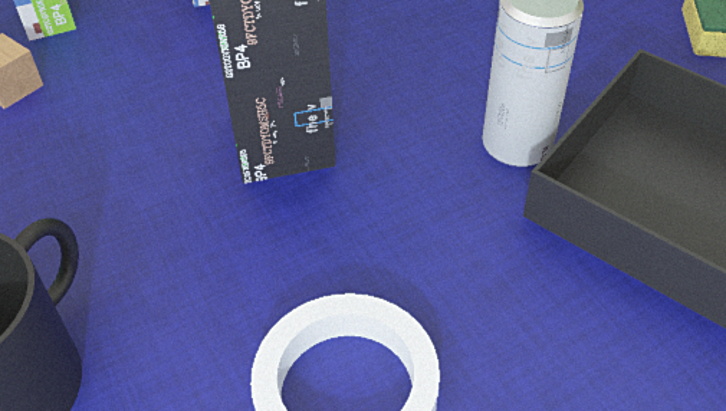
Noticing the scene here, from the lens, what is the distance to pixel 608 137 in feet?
1.979

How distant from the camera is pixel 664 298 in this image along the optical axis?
514 mm

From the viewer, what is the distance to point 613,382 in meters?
0.477

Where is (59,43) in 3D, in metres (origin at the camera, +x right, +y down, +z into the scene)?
(-0.253, -0.136, 0.688)

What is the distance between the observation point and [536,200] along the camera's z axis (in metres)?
0.539

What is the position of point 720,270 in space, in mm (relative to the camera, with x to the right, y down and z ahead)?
(211, 39, 471)

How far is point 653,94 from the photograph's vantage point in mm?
619

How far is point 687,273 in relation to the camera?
19.28 inches

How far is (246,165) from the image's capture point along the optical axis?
1.869 feet

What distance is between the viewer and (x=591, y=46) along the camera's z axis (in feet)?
2.225

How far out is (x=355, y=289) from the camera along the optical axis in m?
0.523
